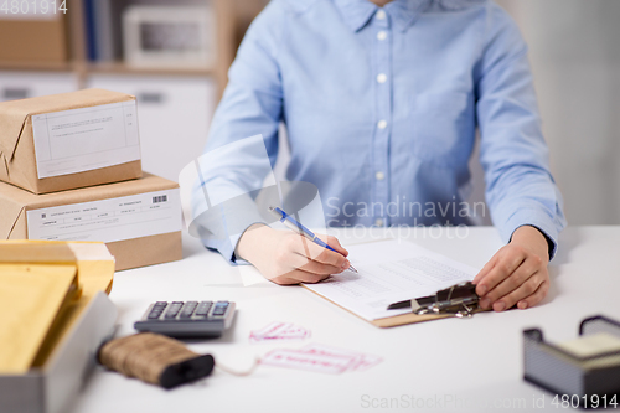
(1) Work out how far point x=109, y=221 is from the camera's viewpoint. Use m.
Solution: about 1.192 meters
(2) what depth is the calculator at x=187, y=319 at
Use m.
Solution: about 0.968 meters
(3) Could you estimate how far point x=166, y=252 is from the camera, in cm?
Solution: about 124.2 centimeters
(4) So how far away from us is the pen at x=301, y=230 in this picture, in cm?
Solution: about 112.6 centimeters
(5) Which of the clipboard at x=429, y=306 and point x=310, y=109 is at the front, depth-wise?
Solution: the clipboard at x=429, y=306
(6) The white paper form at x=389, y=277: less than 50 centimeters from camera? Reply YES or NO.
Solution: NO
